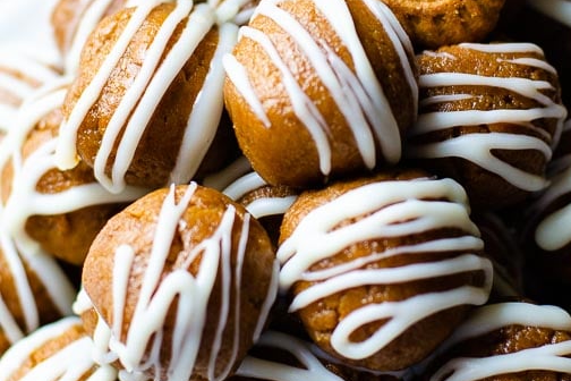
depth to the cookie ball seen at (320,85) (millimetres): 254
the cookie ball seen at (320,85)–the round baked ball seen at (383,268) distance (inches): 1
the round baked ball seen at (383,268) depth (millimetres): 251
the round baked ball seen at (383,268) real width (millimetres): 29
